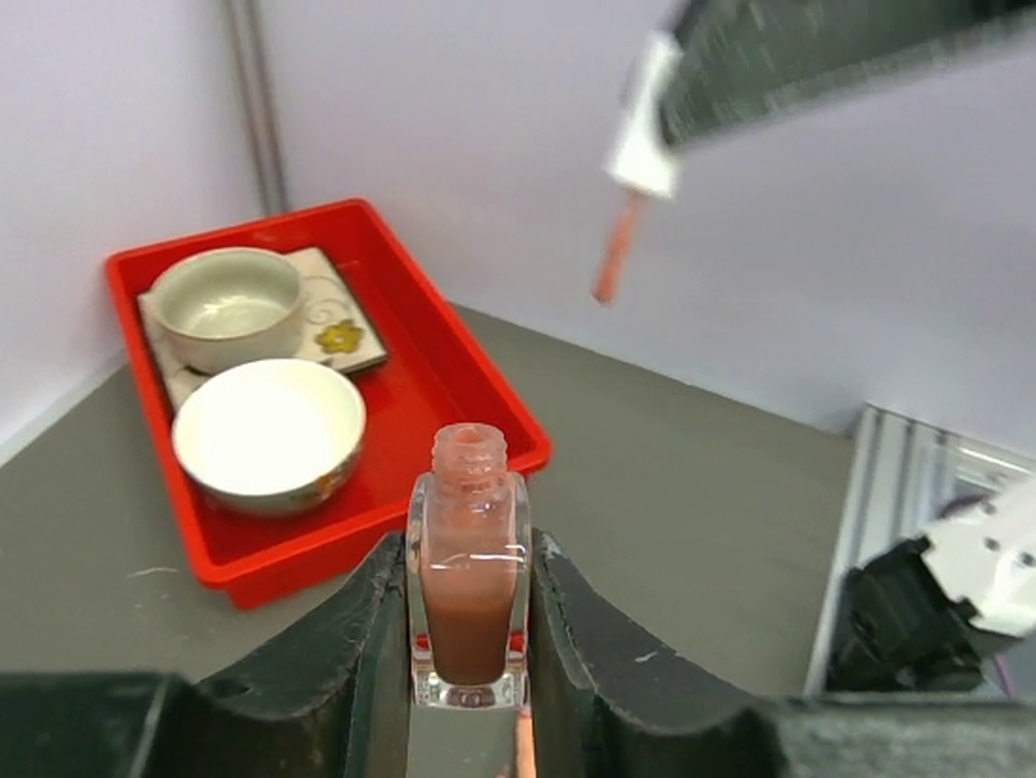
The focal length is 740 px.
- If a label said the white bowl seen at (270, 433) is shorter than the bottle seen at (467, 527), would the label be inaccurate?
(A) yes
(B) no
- A
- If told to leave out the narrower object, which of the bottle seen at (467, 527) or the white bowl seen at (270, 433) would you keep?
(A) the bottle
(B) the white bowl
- B
